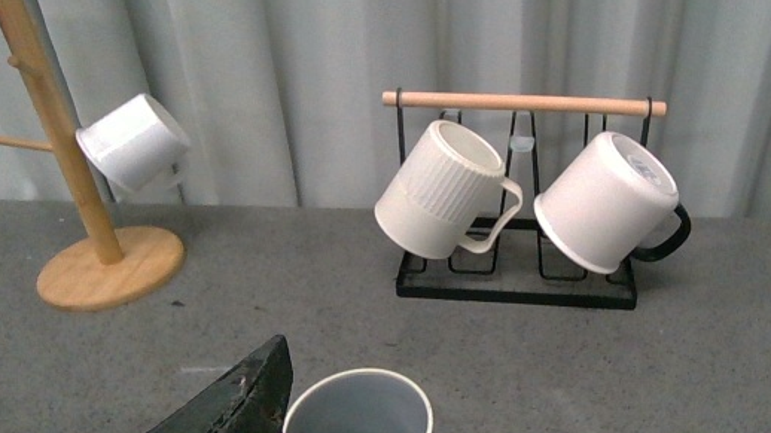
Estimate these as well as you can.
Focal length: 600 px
Where does the cup located at (448, 177) sit laterally compared with the fingertips? Answer: 3.0 cm to the left to line up with the cup located at (448, 177).
